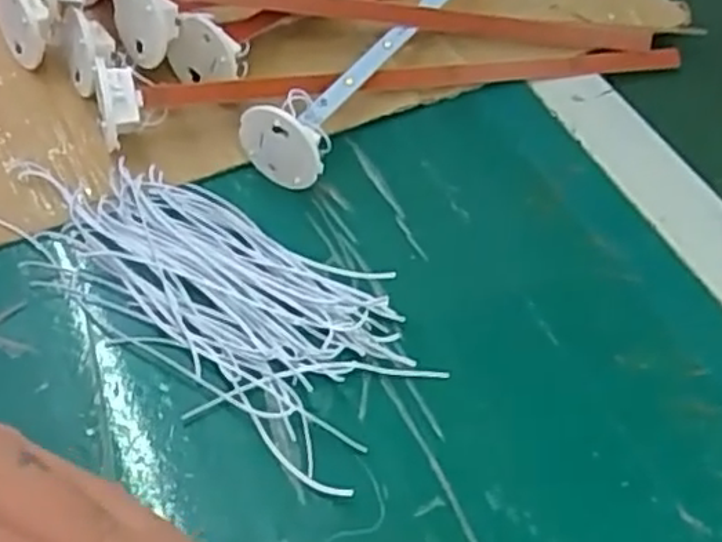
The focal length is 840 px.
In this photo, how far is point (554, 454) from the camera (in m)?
0.29

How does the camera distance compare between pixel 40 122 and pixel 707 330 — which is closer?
pixel 707 330

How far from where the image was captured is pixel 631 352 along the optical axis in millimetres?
319

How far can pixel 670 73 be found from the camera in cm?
44.2

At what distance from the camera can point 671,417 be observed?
30.5cm

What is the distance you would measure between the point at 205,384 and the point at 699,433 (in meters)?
0.17

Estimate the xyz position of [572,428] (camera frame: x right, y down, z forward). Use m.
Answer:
(0.073, 0.055, 0.298)

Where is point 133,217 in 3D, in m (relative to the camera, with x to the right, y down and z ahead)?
(-0.092, -0.022, 0.332)

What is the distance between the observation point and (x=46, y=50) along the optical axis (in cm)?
38.8

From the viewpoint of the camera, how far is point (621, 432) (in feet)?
0.98

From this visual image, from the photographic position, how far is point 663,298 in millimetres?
339

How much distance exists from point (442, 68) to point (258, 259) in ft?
0.46

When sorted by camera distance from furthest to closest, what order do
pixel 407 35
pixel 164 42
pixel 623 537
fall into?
pixel 407 35 → pixel 164 42 → pixel 623 537

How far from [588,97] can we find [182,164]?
0.20m

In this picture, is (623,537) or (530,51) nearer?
(623,537)

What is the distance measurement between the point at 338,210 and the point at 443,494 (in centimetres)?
12.9

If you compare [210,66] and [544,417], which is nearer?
[544,417]

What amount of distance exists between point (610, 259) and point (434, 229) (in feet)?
0.24

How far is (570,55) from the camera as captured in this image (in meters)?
0.42

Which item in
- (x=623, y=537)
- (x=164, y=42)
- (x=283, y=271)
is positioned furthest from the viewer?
(x=164, y=42)

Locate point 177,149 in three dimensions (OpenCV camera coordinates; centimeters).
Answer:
(-8.2, -5.4, 36.8)

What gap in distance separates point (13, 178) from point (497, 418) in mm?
217

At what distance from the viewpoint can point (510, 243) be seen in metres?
0.35
